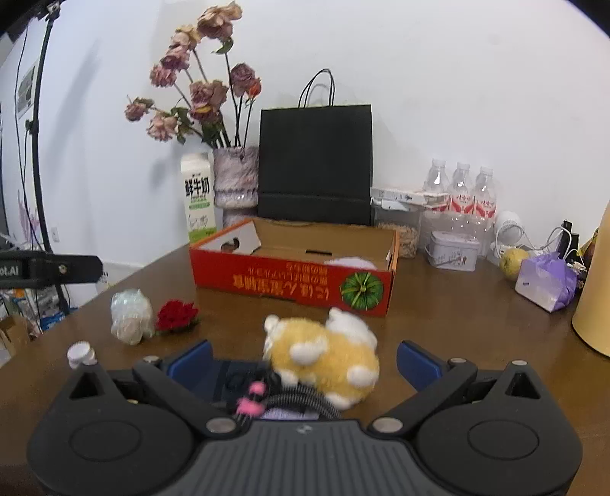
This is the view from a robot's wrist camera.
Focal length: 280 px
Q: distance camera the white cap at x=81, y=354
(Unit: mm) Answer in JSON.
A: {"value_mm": 261}
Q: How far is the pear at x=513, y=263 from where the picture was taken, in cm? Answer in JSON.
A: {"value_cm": 46.1}
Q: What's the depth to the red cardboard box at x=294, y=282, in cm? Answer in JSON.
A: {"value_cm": 40.6}
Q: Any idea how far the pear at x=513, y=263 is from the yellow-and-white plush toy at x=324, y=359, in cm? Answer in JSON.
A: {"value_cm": 48.4}
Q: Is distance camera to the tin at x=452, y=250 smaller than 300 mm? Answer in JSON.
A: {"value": false}
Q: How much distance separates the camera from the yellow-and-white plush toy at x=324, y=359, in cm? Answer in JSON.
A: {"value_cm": 21.2}
